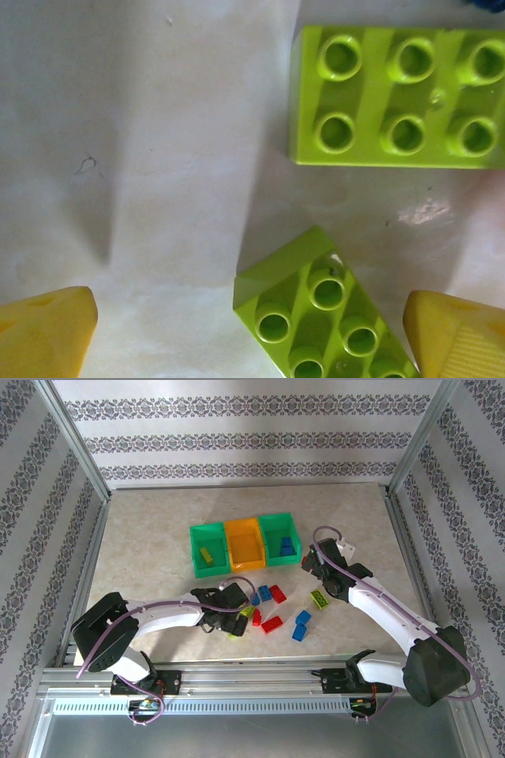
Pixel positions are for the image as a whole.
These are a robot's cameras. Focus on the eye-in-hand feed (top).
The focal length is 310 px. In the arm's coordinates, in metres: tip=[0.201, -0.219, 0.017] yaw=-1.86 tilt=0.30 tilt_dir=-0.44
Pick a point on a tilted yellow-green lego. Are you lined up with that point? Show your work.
Tilted yellow-green lego: pixel (320, 310)
Spot straight below the gripper: (249, 304)
Gap right in the image ~ 0.018 m
Gap up in the image ~ 0.006 m
Image right, in the arm's axes = (cos(yaw), sin(yaw)) = (cos(-1.86), sin(-1.86)) = (-0.285, -0.958)
Image up, in the arm's axes = (-sin(yaw), cos(yaw)) = (0.958, -0.285)
Move = gap right * image right + gap up * image up = 0.018 * (-0.285, -0.958) + 0.006 * (0.958, -0.285) = (0.001, -0.019) m
Target = tip + move = (0.201, -0.219) + (0.001, -0.019) = (0.202, -0.238) m
Distance to move = sqrt(0.001**2 + (-0.019)**2) = 0.019 m
Lined up (within 0.02 m)? 0.019 < 0.02, so yes
